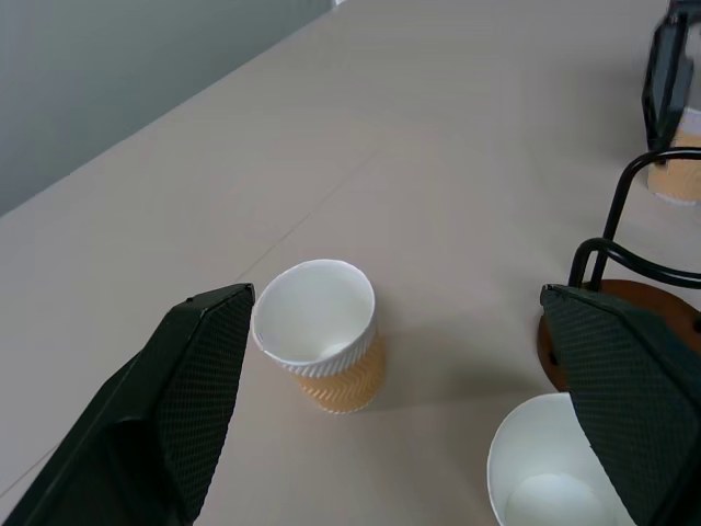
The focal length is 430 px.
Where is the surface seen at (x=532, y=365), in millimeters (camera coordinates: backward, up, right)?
(-284, -66, 120)

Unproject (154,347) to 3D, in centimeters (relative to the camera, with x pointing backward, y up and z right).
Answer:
(-6.9, -1.3, -3.1)

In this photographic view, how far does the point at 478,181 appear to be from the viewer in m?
0.407

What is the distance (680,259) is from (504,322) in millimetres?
135

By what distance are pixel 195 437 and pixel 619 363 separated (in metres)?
0.073

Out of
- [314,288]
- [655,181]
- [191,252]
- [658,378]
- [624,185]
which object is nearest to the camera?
[658,378]

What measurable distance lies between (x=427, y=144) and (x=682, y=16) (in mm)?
239

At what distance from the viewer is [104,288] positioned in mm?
438

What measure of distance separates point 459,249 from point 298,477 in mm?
211

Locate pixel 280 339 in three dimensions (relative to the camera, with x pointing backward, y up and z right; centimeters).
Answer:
(-26.4, -4.5, -4.3)

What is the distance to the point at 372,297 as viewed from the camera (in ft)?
0.785

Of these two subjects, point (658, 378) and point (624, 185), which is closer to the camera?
point (658, 378)

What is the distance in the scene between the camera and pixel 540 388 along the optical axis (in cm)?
27.4

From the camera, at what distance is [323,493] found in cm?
26.2

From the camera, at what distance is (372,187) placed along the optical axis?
1.438ft

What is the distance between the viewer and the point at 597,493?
0.726ft

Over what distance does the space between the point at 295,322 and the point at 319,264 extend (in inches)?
1.64

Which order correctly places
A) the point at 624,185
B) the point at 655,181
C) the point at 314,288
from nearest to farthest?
the point at 624,185
the point at 314,288
the point at 655,181

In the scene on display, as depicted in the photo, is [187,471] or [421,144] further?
[421,144]

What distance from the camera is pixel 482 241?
0.359 m

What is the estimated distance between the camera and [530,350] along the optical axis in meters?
0.291

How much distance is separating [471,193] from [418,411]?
210mm

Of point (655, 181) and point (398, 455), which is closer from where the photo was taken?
point (398, 455)
